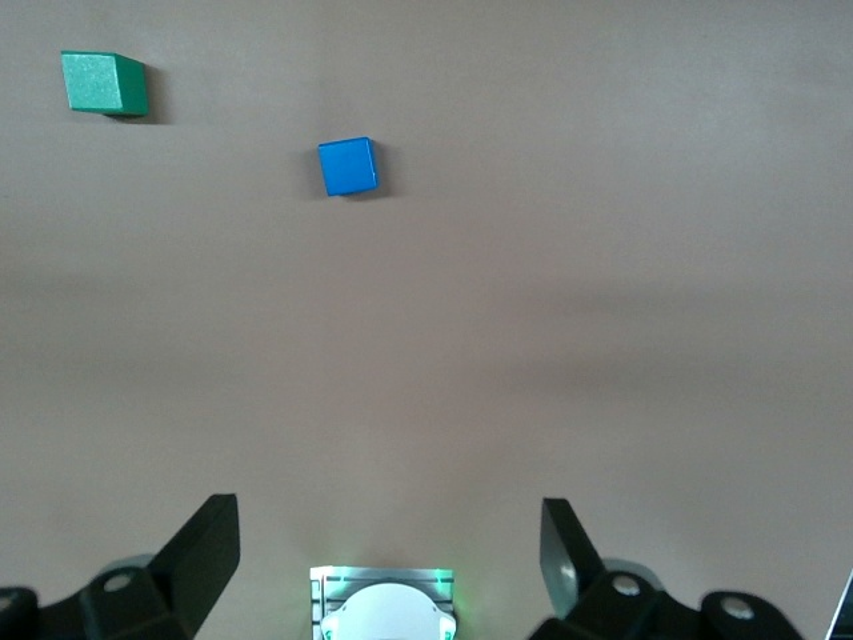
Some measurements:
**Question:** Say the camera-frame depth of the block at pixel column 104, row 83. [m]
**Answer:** 0.464 meters.

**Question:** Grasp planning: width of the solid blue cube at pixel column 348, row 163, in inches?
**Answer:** 1.9 inches.

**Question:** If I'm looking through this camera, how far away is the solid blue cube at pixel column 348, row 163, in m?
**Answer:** 0.496 meters.

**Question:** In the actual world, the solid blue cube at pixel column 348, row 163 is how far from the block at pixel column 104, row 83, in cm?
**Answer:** 22.9 centimeters.

